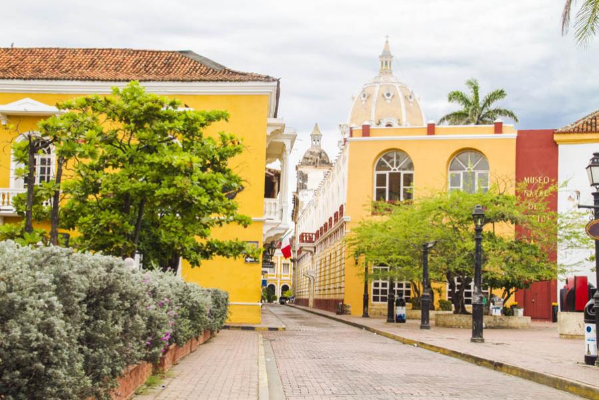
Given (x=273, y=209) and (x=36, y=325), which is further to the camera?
(x=273, y=209)

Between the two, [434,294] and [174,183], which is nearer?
[174,183]

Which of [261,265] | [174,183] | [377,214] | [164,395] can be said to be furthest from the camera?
[377,214]

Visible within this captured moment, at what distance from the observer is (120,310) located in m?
7.03

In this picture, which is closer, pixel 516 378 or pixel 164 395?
pixel 164 395

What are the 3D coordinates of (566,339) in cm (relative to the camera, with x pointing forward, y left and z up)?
(2108, -752, -390)

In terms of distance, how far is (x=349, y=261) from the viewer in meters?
41.7

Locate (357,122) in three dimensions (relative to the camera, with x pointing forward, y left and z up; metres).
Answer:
(78.62, -6.11, 8.14)

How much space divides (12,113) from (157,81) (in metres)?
4.80

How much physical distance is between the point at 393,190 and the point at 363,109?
129 ft

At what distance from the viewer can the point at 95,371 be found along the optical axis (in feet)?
20.5

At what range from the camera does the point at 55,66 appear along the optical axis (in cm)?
2709

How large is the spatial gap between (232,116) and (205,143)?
8940mm

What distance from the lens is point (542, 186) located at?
35562 millimetres

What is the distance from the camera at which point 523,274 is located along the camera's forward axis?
26094mm

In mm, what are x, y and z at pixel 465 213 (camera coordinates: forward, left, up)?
(26906, -5964, -490)

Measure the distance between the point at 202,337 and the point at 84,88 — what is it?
12622 millimetres

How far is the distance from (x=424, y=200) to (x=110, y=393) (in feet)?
76.0

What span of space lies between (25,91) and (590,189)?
2774 centimetres

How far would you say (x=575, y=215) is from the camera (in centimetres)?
3034

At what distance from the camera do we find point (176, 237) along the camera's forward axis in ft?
52.7

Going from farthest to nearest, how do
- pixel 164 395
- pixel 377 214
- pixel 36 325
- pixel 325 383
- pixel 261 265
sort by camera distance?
pixel 377 214, pixel 261 265, pixel 325 383, pixel 164 395, pixel 36 325

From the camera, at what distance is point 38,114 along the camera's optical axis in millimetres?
24578
